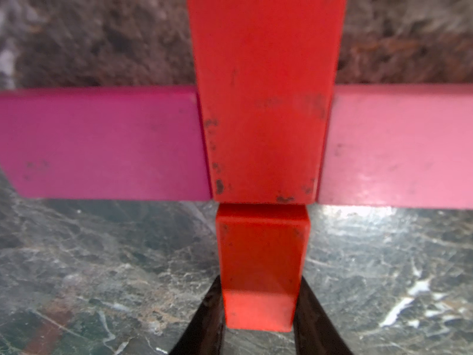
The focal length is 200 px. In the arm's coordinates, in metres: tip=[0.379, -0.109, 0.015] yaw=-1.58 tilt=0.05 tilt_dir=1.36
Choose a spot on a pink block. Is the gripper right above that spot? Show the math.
Pink block: at (426, 145)
Spot straight below the gripper: (258, 284)
Gap right in the image ≈ 0.041 m
Gap up in the image ≈ 0.071 m
Image right, in the arm's axes = (cos(yaw), sin(yaw)) = (cos(-1.58), sin(-1.58)) = (-0.009, -1.000)
Image up, in the arm's axes = (-sin(yaw), cos(yaw)) = (1.000, -0.009)
Move = gap right * image right + gap up * image up = 0.041 * (-0.009, -1.000) + 0.071 * (1.000, -0.009) = (0.071, -0.042) m
New position = tip + move = (0.379, -0.109) + (0.071, -0.042) = (0.450, -0.151) m
Distance to move = sqrt(0.071^2 + (-0.042)^2) = 0.082 m
Lined up (within 0.02 m)? 0.082 >= 0.02, so no
